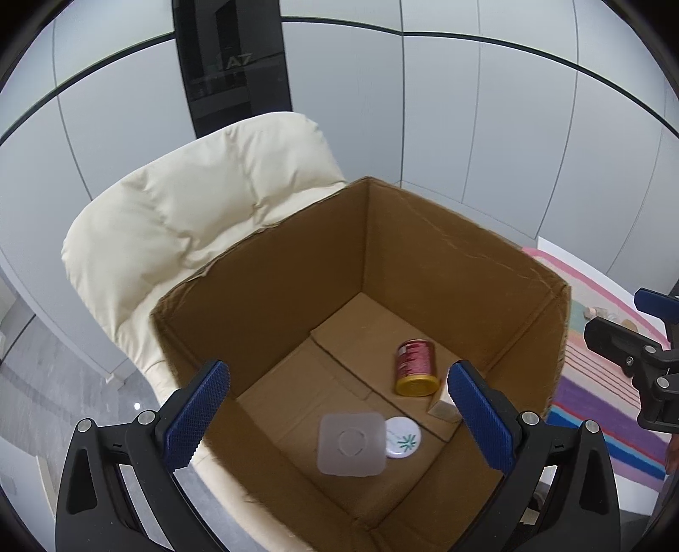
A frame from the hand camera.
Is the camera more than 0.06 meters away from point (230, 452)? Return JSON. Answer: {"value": true}
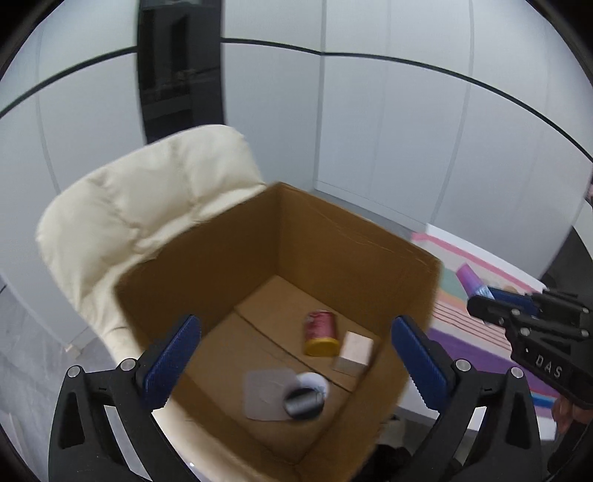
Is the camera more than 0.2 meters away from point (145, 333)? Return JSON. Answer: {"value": true}
